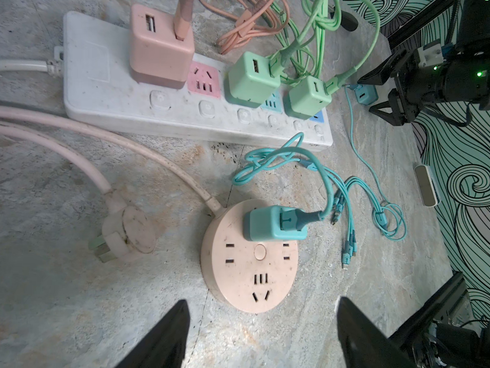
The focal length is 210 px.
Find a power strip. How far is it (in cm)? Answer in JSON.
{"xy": [101, 95], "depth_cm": 15.3}
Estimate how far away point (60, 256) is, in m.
0.144
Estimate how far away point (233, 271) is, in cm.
18.3
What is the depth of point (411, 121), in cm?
39.0
